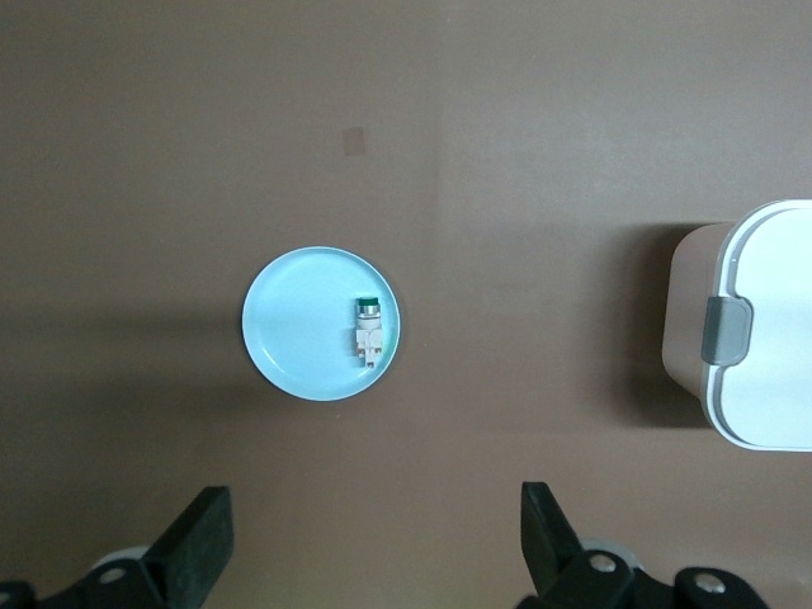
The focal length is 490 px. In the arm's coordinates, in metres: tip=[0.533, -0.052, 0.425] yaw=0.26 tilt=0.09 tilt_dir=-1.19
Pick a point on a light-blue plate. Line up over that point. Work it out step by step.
Light-blue plate: pixel (302, 297)
Where the gripper would land: (397, 298)
Error right in the picture ≈ -0.112 m
Error up in the picture ≈ 0.005 m
Picture right, in the arm's axes = (cos(yaw), sin(yaw)) = (cos(0.26), sin(0.26)) = (0.966, 0.257)
Picture up, in the arm's axes = (-sin(yaw), cos(yaw)) = (-0.257, 0.966)
Move = error right × picture right + error up × picture up = -0.112 × (0.966, 0.257) + 0.005 × (-0.257, 0.966) = (-0.109, -0.024) m
Target = tip + move = (0.533, -0.052) + (-0.109, -0.024) = (0.424, -0.076) m
Length of the move = √((-0.109)² + (-0.024)²) = 0.112 m
Already lined up (within 0.02 m)? 0.112 ≥ 0.02, so no
